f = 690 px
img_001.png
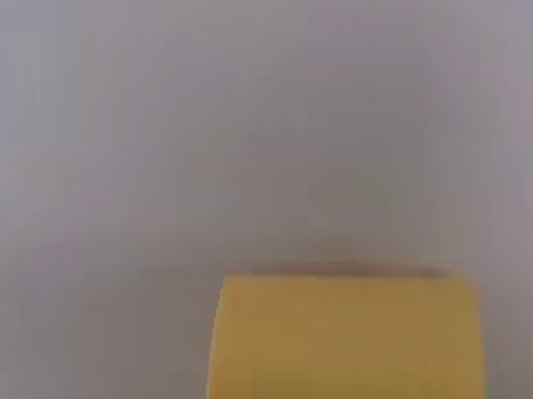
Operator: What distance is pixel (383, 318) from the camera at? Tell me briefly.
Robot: Roughly 8.5 cm.
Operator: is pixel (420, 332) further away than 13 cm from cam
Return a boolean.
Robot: false
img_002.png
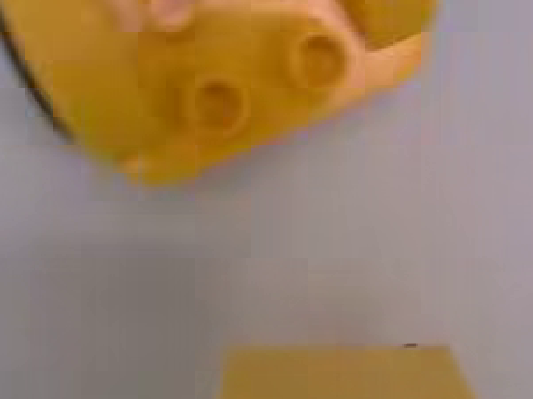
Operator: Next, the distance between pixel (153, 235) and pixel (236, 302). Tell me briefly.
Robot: ~2.0 cm
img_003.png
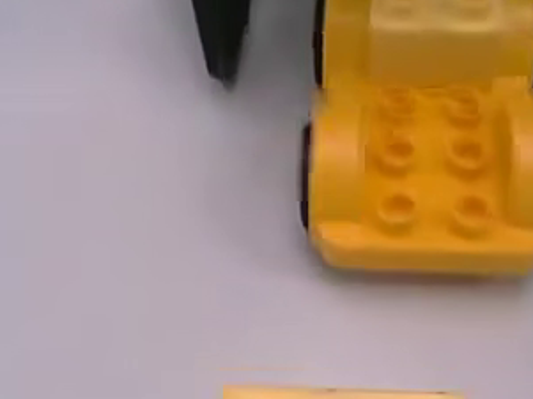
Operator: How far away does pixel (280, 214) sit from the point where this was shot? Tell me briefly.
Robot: 17.7 cm.
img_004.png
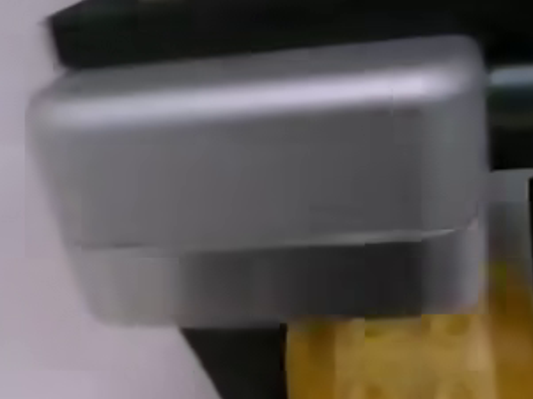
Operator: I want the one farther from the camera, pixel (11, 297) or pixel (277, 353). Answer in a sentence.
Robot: It would be pixel (11, 297).
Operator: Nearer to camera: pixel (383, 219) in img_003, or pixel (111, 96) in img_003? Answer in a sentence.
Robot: Pixel (383, 219) in img_003 is nearer.
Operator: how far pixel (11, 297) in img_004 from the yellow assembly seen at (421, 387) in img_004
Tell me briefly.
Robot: Close to 13.2 cm.
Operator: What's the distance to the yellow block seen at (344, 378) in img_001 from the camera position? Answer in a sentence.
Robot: That's 8.0 cm.
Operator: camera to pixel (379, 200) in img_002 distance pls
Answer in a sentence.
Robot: It's roughly 12.7 cm from the lens.
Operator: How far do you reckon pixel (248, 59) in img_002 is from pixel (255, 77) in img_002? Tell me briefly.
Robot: Somewhere around 0.3 cm.
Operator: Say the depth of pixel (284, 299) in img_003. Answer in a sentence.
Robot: The depth is 16.3 cm.
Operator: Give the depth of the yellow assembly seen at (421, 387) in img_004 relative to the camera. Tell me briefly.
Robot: Estimated at 12.3 cm.
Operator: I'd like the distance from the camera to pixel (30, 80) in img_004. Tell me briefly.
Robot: 25.0 cm from the camera.
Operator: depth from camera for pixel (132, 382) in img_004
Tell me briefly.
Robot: About 18.6 cm from the camera.
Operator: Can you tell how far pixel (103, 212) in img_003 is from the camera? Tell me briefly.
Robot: 18.3 cm from the camera.
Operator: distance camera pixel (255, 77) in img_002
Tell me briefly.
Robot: Roughly 10.4 cm from the viewpoint.
